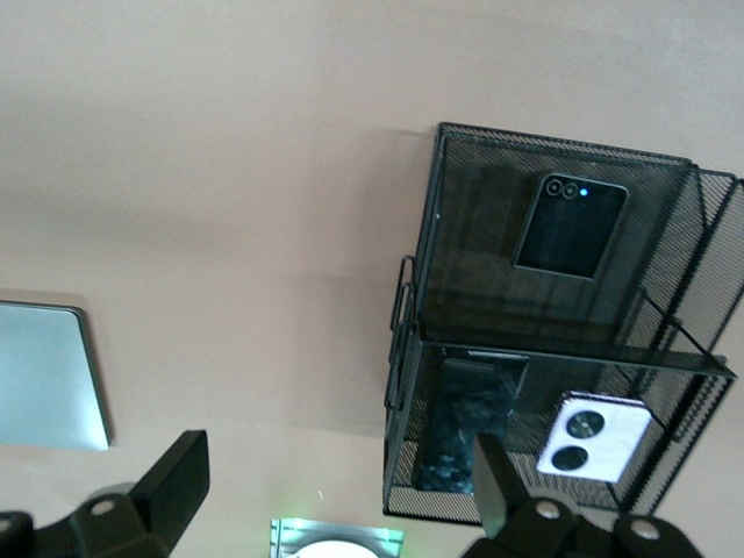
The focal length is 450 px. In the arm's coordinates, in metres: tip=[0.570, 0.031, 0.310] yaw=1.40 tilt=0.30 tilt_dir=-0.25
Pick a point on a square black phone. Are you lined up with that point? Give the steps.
Square black phone: at (574, 214)
Spot straight below the gripper: (367, 213)
Offset right in the image ~ 0.169 m
Offset up in the image ~ 0.022 m
Image right, in the arm's axes = (cos(yaw), sin(yaw)) = (cos(1.40), sin(1.40)) = (0.170, 0.985)
Image up, in the arm's axes = (-sin(yaw), cos(yaw)) = (-0.985, 0.170)
Move = offset right * image right + offset up * image up = 0.169 * (0.170, 0.985) + 0.022 * (-0.985, 0.170) = (0.007, 0.170) m
Goal = tip + move = (0.570, 0.031) + (0.007, 0.170) = (0.577, 0.201) m
Length of the move = sqrt(0.007**2 + 0.170**2) = 0.170 m
Lined up (within 0.02 m)? 0.170 >= 0.02, so no
